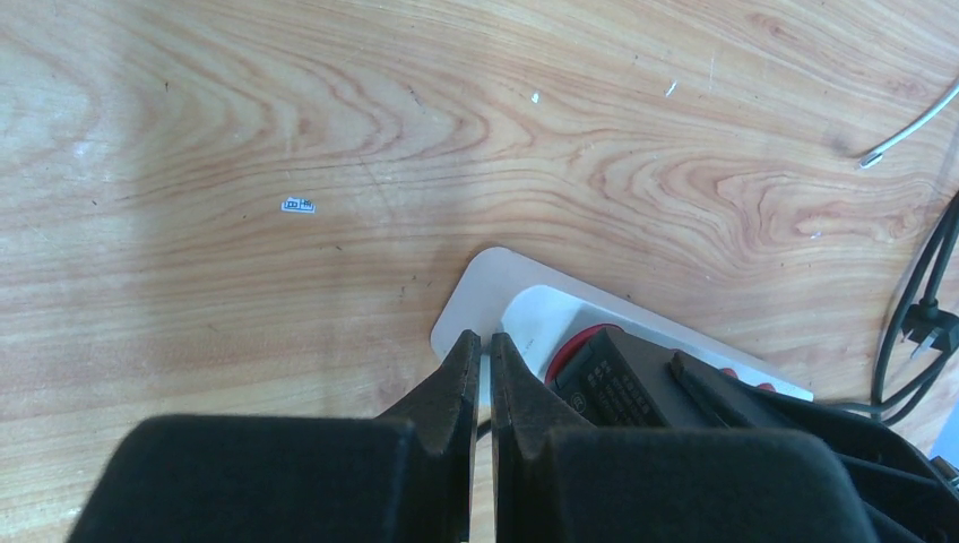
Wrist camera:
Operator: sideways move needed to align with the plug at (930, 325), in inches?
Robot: It's 14.0 inches right.
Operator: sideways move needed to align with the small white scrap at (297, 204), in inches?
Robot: It's 2.1 inches left.
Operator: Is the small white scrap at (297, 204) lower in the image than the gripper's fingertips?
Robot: No.
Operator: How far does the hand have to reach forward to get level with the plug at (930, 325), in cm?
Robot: 14.5 centimetres.
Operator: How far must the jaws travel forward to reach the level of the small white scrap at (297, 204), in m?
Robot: About 0.020 metres along the axis.
